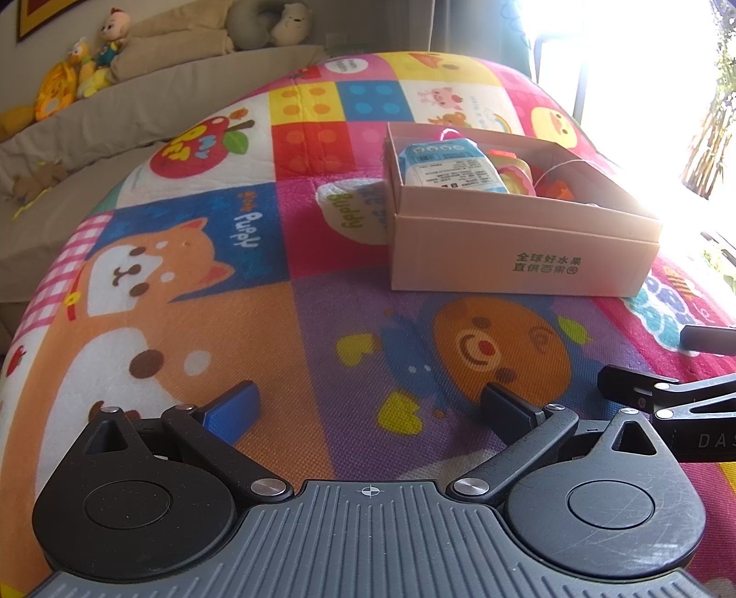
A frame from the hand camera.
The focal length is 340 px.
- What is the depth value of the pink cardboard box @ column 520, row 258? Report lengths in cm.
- 19.5 cm
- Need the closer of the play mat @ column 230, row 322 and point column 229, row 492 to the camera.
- Point column 229, row 492
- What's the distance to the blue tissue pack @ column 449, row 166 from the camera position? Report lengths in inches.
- 8.7 in
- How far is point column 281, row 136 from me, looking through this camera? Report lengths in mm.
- 388 mm
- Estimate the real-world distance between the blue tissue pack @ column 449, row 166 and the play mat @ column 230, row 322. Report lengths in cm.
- 17.6 cm
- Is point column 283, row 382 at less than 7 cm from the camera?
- No
